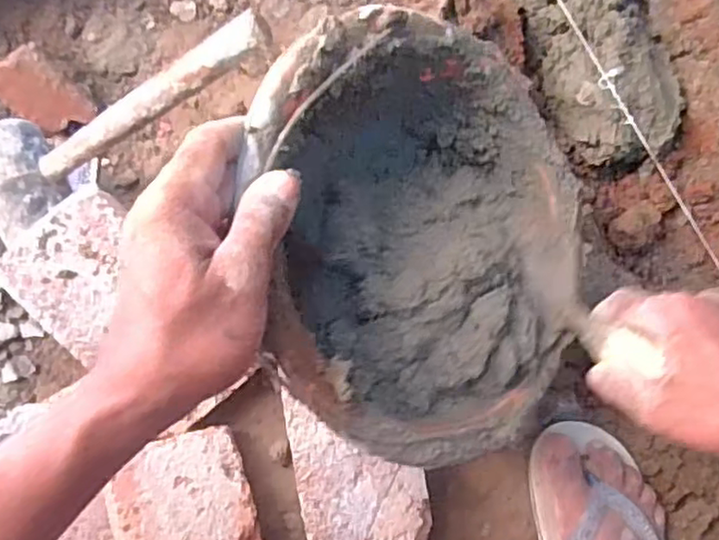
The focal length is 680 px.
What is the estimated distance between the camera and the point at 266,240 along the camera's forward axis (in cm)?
29.8

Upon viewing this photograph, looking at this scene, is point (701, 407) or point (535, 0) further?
point (535, 0)

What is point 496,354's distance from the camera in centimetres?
41.5

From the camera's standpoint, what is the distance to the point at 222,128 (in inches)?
12.60

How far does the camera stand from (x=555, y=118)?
675 mm

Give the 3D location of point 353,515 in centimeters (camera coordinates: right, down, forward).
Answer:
(-0.5, 19.6, 52.9)

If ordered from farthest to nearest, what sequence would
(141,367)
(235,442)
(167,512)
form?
1. (235,442)
2. (167,512)
3. (141,367)

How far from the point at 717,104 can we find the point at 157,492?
0.61 m

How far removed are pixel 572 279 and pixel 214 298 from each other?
26.4 centimetres

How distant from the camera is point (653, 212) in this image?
0.66m

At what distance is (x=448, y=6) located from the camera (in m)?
0.62

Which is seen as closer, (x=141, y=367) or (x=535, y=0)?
(x=141, y=367)

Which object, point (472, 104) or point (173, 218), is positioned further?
point (472, 104)

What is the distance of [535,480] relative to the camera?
0.56 metres

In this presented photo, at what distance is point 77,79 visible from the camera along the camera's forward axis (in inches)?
25.24

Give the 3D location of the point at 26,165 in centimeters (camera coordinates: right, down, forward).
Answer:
(-26.9, -8.3, 58.5)

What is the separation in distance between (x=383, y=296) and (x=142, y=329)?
0.16m

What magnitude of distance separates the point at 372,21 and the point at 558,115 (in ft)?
1.14

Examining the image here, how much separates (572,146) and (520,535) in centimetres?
37.4

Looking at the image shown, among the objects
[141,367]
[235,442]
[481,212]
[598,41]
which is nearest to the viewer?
[141,367]

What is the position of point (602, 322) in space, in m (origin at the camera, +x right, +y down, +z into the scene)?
(0.145, 0.031, 0.396)

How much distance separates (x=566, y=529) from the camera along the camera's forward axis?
0.54m

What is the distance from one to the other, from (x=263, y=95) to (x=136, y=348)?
0.14m
